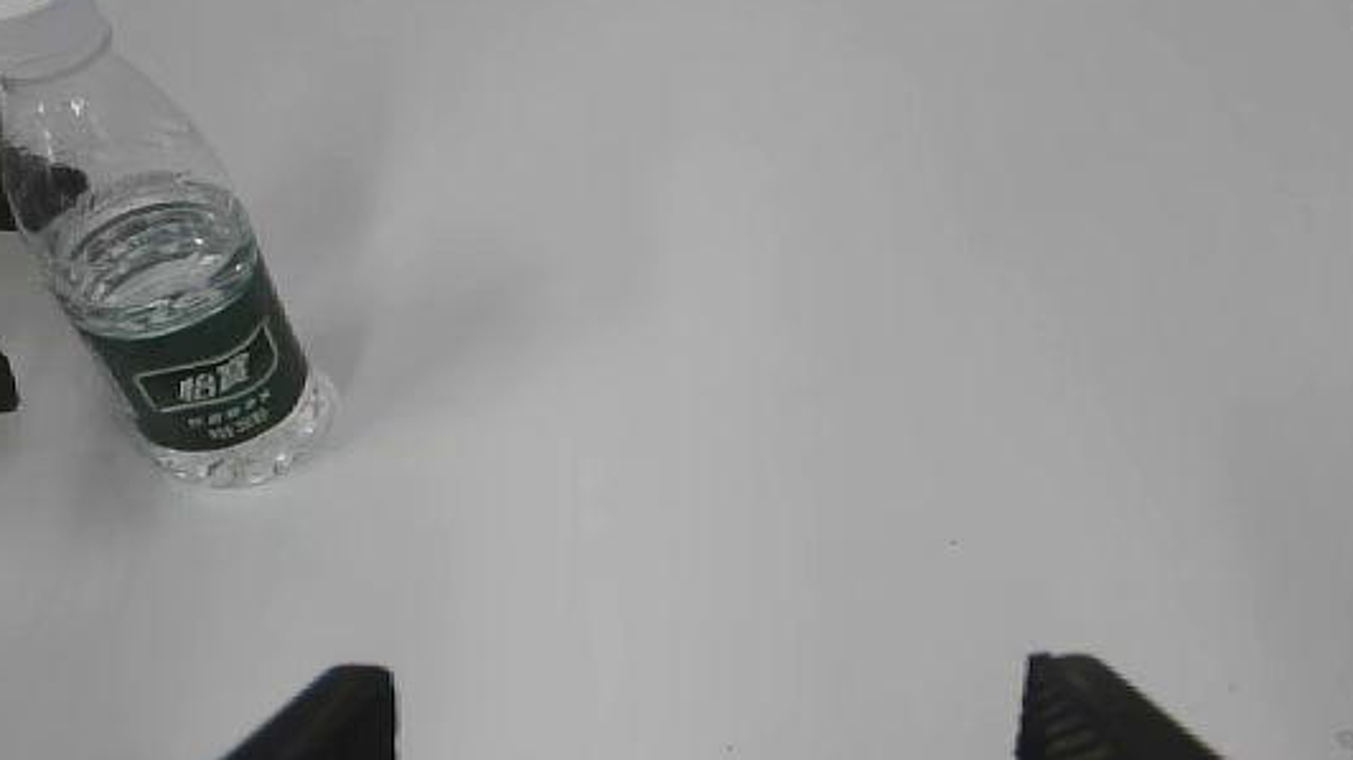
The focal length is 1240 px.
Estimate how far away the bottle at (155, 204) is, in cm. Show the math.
Physical size ≈ 5.6 cm
Opposite edges: (41, 267), (220, 170)
Size in the image = √((220 − 41)² + (267 − 170)²) = 204 px
Distance = focal length × physical size ÷ size in the image = 1240 × 5.6 ÷ 204 = 34.0 cm
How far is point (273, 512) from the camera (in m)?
0.42
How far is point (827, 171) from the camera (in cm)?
51.9
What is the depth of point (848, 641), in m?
0.39
